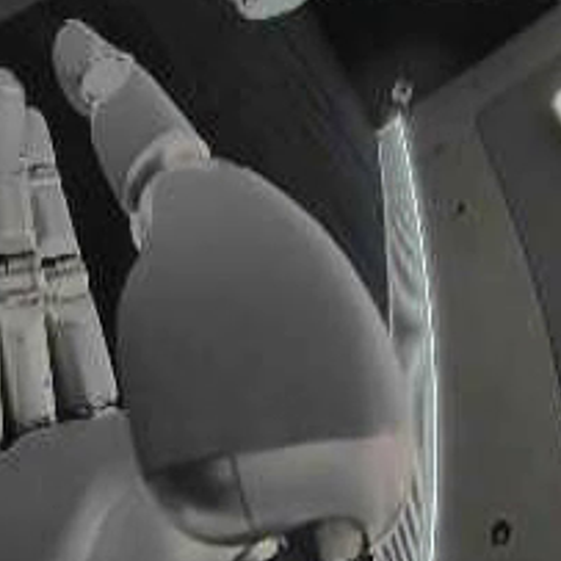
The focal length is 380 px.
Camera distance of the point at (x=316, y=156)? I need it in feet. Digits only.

6.3

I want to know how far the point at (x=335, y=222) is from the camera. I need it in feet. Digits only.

6.3

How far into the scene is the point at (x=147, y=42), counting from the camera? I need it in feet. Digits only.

3.6

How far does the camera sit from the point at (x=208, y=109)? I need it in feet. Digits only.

4.2

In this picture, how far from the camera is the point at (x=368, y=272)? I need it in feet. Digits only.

7.0

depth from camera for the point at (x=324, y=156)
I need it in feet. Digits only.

6.6

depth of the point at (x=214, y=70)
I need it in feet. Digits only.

4.5

